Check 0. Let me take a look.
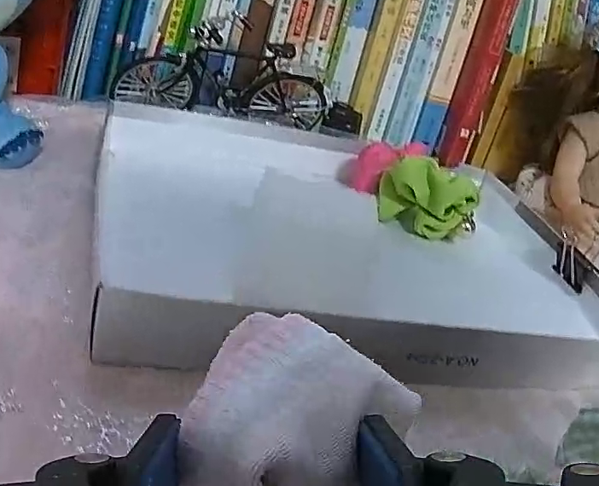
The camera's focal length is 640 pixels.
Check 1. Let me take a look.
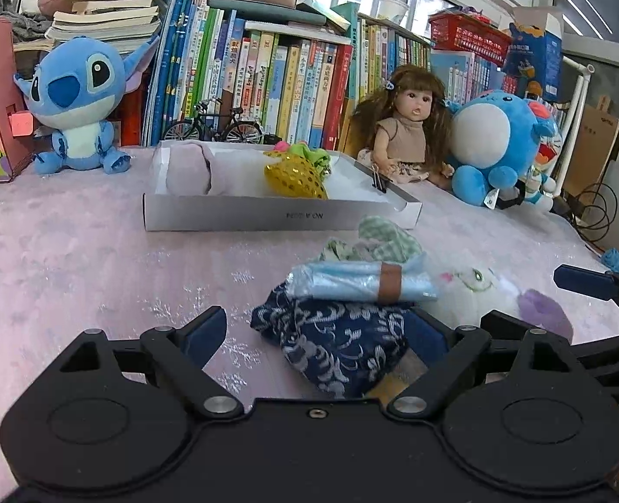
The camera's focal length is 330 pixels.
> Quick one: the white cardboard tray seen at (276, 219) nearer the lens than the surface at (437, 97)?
Yes
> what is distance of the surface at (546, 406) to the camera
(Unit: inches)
1.9 inches
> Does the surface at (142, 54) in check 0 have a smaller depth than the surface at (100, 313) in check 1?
No
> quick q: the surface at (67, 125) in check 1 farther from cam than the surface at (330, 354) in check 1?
Yes
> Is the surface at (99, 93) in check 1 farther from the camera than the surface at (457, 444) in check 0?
Yes
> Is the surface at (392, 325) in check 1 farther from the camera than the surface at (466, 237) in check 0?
No
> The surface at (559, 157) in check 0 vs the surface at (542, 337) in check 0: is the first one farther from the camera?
Yes
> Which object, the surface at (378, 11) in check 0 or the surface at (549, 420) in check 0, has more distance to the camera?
The surface at (378, 11) in check 0
